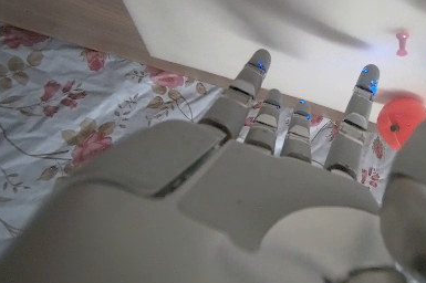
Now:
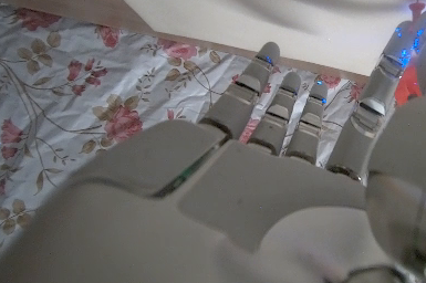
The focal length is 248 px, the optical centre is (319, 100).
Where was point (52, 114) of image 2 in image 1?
[14, 135]
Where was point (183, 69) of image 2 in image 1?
[167, 97]
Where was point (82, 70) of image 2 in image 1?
[59, 91]
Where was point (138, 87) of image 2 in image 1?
[117, 113]
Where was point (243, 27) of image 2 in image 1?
[242, 54]
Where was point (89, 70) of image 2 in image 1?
[66, 91]
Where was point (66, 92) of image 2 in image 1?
[36, 112]
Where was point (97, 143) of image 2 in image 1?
[60, 169]
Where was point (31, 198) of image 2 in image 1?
out of view
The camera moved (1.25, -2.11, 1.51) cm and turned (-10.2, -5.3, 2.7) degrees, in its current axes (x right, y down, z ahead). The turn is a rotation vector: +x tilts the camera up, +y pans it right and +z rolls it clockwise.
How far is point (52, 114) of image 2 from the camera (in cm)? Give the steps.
Same point in image 1: (14, 135)
Lens distortion: small
Without the rotation = (14, 135) rotated by (10.2, 5.3, -2.7) degrees = (70, 102)
Parallax in x = 70 - 52 = 18 px
Pixels from centre = 70 - 319 = -249 px
Depth = (focal length · move right - pixels from centre · move ahead) / parallax = (248 · 1.25 - (-249) · 1.51) / 18 = (310 - (-375.99)) / 18 = 685.99 / 18 = 38.1 cm
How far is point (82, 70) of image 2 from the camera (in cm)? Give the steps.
Same point in image 1: (59, 91)
Lens distortion: small
Without the rotation = (59, 91) rotated by (10.2, 5.3, -2.7) degrees = (98, 60)
Parallax in x = 98 - 82 = 16 px
Pixels from centre = 98 - 319 = -221 px
Depth = (focal length · move right - pixels from centre · move ahead) / parallax = (248 · 1.25 - (-221) · 1.51) / 16 = (310 - (-333.71)) / 16 = 643.71 / 16 = 40.2 cm
